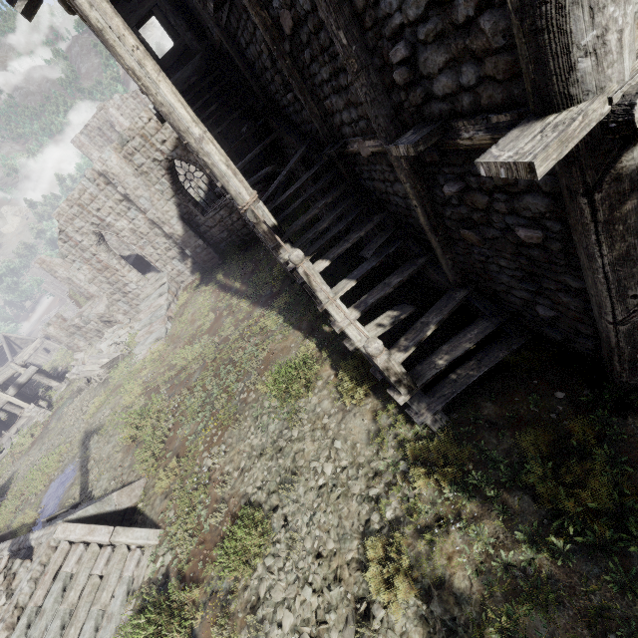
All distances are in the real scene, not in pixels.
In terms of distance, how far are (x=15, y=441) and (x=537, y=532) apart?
2986 cm

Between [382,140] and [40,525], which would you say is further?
[40,525]

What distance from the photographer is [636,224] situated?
8.21ft

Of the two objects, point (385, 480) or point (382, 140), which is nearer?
point (382, 140)

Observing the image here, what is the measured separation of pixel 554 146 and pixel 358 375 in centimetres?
548

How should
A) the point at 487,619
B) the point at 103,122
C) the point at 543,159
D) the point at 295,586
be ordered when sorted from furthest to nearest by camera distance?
1. the point at 103,122
2. the point at 295,586
3. the point at 487,619
4. the point at 543,159

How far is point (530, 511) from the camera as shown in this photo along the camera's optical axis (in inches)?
154

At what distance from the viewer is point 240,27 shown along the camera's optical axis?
6.26 meters

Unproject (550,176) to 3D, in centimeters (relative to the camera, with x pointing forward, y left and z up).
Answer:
(279, -203, 124)

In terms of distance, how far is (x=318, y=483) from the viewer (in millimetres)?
5941

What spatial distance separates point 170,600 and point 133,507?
3.45 m

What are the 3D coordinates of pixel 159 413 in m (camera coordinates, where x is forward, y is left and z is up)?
(11.76, 5.86, -3.47)

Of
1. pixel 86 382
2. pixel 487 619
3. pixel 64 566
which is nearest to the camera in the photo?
pixel 487 619

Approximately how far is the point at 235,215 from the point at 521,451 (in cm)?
1672

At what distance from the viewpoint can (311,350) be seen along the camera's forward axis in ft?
28.1

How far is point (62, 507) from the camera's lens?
11.5 metres

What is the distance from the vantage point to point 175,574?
6.53 metres

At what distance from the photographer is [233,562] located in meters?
5.67

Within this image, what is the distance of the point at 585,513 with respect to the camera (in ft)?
11.6

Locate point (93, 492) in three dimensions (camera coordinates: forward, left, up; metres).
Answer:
(10.83, 7.66, -5.90)

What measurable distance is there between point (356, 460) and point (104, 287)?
70.4 ft

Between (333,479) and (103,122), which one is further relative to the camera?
(103,122)

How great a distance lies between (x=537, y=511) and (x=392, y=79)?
5377 millimetres
